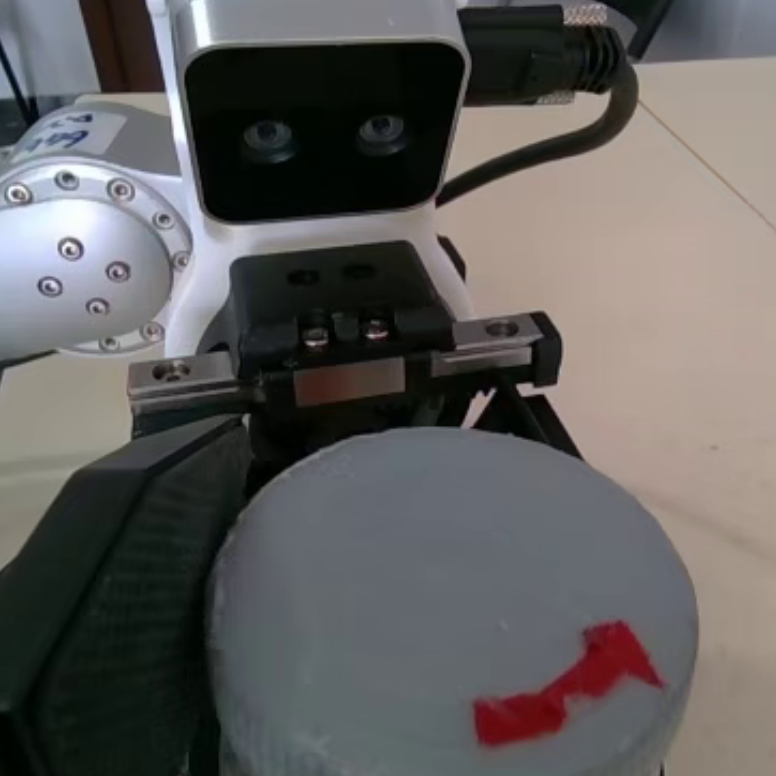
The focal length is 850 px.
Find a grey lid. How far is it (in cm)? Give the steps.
Pixel: (446, 612)
Edge pixels: (209, 659), (695, 659)
Size in the image = 695 − 209 = 486 px
Real size ≈ 4.3 cm
Depth = focal length × real size / size in the image = 850 × 4.3 / 486 = 7.5 cm
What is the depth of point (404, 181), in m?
0.147
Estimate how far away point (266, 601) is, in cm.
7.7
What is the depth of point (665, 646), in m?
0.074
